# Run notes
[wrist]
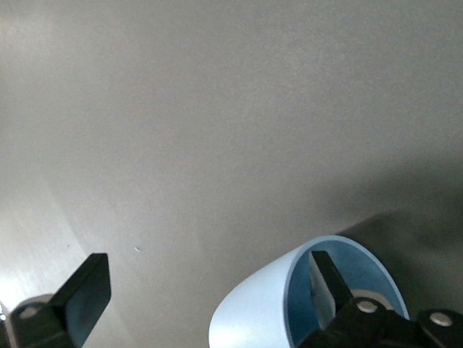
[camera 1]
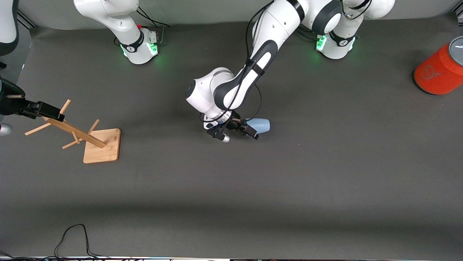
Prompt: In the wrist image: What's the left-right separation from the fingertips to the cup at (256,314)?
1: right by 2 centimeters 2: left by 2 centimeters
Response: 1

